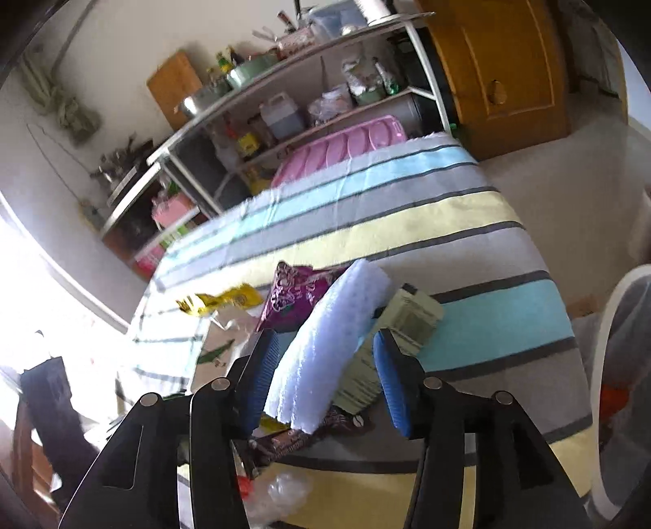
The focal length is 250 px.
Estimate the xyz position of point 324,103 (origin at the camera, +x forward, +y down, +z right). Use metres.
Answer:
(0.908, -0.737, 0.002)

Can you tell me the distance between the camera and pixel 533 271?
0.12 m

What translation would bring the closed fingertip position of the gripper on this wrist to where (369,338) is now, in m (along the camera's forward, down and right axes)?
(0.007, 0.000, 0.024)

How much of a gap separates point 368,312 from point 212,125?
120.9cm

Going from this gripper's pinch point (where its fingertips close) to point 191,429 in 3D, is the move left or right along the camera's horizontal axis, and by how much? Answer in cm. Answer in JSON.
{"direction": "left", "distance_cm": 3.9}

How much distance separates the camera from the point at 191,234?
0.46 metres

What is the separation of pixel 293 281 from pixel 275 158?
1.15 m

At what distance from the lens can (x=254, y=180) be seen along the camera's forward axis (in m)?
1.21

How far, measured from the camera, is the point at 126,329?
3.426 ft

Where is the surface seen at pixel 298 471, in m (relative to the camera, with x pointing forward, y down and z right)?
(0.120, 0.123, -0.016)

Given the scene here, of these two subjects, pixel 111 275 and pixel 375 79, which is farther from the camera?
pixel 111 275

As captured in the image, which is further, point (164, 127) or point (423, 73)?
point (164, 127)

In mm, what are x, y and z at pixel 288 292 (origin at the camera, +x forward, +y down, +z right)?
(171, 13, -25)

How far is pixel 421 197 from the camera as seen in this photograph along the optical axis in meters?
0.22

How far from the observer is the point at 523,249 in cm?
13.7

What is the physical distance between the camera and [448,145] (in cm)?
25.2

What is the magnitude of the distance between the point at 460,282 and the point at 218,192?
1.09 m

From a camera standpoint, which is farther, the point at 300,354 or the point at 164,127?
the point at 164,127

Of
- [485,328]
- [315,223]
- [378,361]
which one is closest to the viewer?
[378,361]

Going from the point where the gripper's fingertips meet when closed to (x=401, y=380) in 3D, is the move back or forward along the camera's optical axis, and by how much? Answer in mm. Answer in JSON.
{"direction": "back", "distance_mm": 51}

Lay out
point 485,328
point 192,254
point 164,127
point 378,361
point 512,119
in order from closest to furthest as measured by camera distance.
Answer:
1. point 378,361
2. point 485,328
3. point 192,254
4. point 512,119
5. point 164,127

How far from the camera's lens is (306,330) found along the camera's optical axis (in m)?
0.14

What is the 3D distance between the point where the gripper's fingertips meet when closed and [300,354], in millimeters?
15

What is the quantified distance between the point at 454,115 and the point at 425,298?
109.2cm

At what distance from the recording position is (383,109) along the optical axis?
96.7 cm

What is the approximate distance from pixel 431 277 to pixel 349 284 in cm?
6.1

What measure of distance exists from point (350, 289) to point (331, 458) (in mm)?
105
